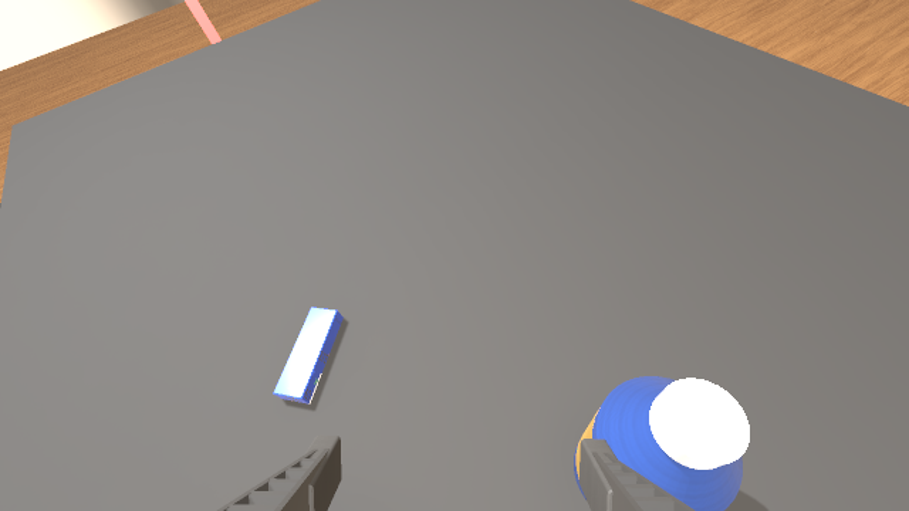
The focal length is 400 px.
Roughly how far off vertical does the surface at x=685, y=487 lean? 31 degrees.
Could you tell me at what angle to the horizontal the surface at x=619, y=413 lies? 59 degrees.
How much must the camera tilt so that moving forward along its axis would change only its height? 36 degrees.
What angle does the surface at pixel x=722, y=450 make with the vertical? 90 degrees.
